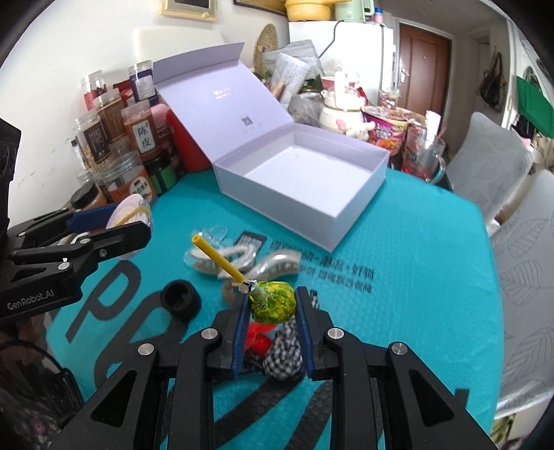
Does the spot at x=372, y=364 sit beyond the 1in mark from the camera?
yes
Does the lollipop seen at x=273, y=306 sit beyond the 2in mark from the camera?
yes
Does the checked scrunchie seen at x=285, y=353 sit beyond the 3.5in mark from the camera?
yes
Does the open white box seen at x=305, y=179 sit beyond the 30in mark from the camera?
no
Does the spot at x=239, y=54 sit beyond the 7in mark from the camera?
yes
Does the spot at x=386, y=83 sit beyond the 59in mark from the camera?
no
